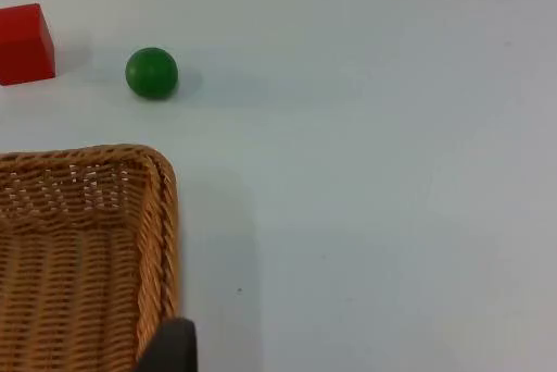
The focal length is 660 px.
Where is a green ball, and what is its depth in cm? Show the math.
Pixel: (151, 73)
Opposite edges: (125, 73), (178, 73)
Apparent span = 178 − 125 = 53 px
Real span ≈ 4.5 cm
Depth = focal length × real span ÷ apparent span = 660 × 4.5 ÷ 53 = 56.0 cm
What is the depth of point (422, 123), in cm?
53.9
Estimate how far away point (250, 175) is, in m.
0.513
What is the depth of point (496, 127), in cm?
53.1
